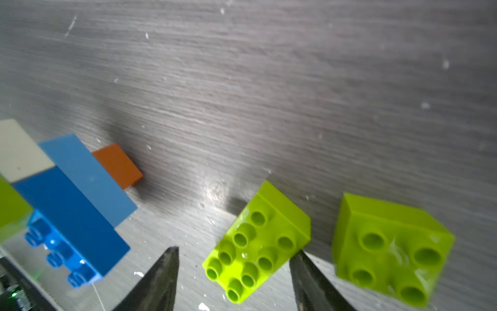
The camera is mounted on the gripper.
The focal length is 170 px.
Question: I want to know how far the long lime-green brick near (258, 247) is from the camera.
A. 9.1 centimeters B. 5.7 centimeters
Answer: A. 9.1 centimeters

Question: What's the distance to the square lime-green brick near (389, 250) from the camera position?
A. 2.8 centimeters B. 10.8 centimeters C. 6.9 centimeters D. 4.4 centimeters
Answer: C. 6.9 centimeters

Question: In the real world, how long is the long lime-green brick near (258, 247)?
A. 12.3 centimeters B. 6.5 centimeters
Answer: B. 6.5 centimeters

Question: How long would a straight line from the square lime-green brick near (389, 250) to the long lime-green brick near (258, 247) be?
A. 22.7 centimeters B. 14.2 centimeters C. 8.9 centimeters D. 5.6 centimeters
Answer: D. 5.6 centimeters

